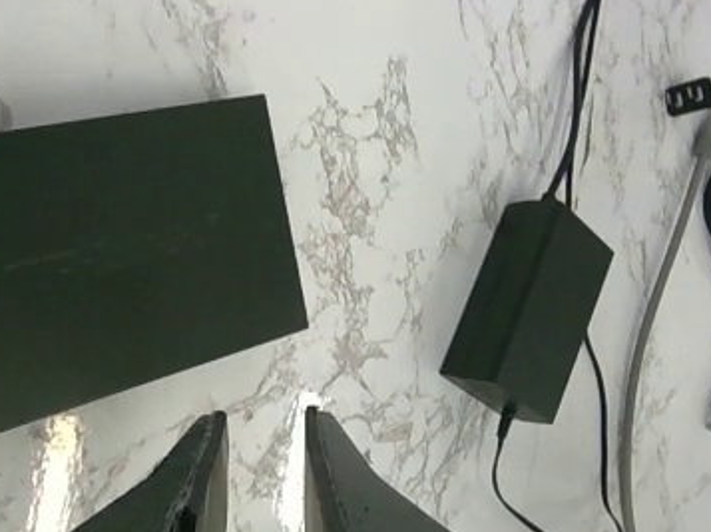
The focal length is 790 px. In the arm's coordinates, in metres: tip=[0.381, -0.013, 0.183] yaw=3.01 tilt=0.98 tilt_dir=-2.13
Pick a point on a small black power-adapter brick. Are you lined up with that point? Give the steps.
Small black power-adapter brick: pixel (526, 317)
Where the gripper would land if it went straight down: (43, 378)
Gap right in the image ≈ 0.240 m
Gap up in the image ≈ 0.021 m
Image right, in the arm's axes = (cos(yaw), sin(yaw)) = (cos(3.01), sin(3.01)) = (-0.991, 0.131)
Image up, in the arm's axes = (-sin(yaw), cos(yaw)) = (-0.131, -0.991)
Move = gap right * image right + gap up * image up = 0.240 * (-0.991, 0.131) + 0.021 * (-0.131, -0.991) = (-0.241, 0.011) m
Target = tip + move = (0.381, -0.013) + (-0.241, 0.011) = (0.140, -0.002) m
Length of the move = sqrt((-0.241)^2 + 0.011^2) = 0.241 m
Lined up (within 0.02 m)? 0.241 >= 0.02, so no
